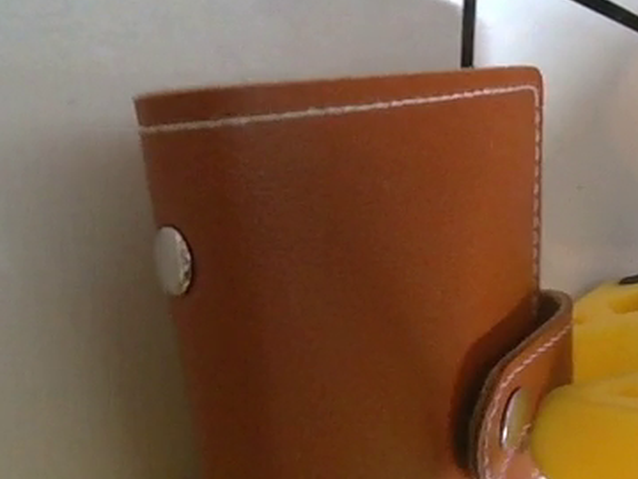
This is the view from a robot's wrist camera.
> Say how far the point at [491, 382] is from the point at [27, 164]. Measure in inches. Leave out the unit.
2.6
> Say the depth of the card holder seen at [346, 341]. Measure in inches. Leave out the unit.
3.1
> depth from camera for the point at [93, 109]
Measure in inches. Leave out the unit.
3.3
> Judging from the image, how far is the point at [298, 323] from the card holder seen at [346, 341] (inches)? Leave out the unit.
0.3
